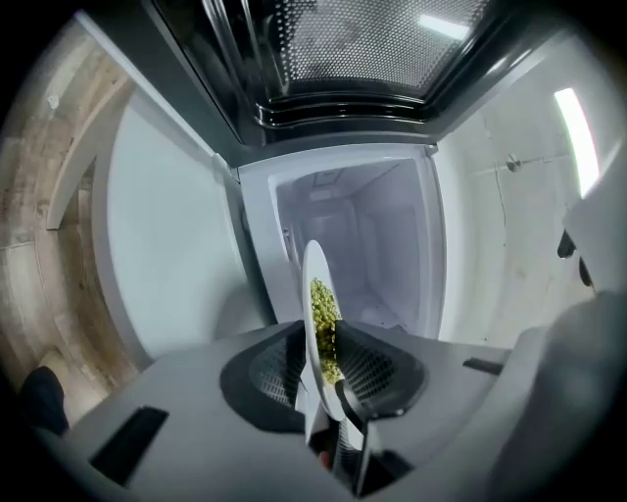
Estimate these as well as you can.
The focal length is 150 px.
(1) From where this photo was taken, how far away is the surface at (x=358, y=130) (cm)?
Solution: 10.7
(2) Let me know the depth of the surface at (x=217, y=326). Answer in cm.
Solution: 8.8
(3) How far does the surface at (x=198, y=309) sit from the surface at (x=183, y=192) (cm)?
Solution: 7.7
(4) Is distance camera to the surface at (x=183, y=192) smaller than 3.2cm? True or false?
Solution: false
(5) The surface at (x=198, y=309) — depth (cm)?
Solution: 7.4
(6) Can you tell how far the surface at (x=438, y=293) is from the camera (cm)?
Solution: 17.5
